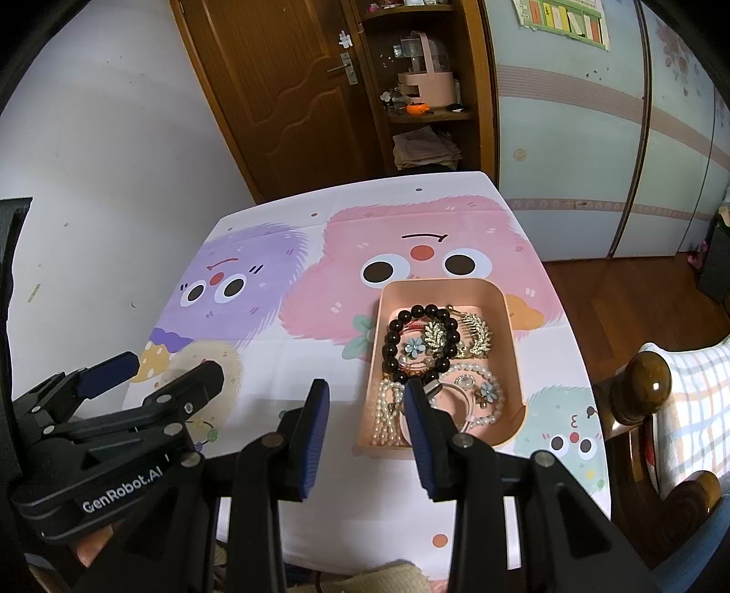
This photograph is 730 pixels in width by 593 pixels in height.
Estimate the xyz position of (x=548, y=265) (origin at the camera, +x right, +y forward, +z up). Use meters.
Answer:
(0.909, 1.160, 0.243)

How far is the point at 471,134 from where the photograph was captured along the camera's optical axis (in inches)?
31.58

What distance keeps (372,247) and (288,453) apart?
0.377 meters

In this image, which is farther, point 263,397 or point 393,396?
point 263,397

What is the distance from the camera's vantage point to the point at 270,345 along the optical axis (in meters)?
0.342

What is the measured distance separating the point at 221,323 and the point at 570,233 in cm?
139.2

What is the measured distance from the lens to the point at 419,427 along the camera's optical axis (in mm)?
90

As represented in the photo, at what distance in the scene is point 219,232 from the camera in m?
0.600

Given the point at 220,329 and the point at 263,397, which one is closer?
the point at 263,397

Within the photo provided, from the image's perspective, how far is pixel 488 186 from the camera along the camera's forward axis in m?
0.480

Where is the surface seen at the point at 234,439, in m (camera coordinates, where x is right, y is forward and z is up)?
(-0.148, 0.268, -0.140)

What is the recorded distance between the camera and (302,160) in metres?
1.444

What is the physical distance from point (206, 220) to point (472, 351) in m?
1.387

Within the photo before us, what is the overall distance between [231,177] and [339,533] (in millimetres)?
1719

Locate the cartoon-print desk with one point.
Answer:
[292, 378]

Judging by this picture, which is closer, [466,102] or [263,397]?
[263,397]

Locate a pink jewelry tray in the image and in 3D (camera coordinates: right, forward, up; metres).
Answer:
[505, 329], at (0.134, 0.244, -0.014)

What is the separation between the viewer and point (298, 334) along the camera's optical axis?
34.3 centimetres

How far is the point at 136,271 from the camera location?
76.8cm
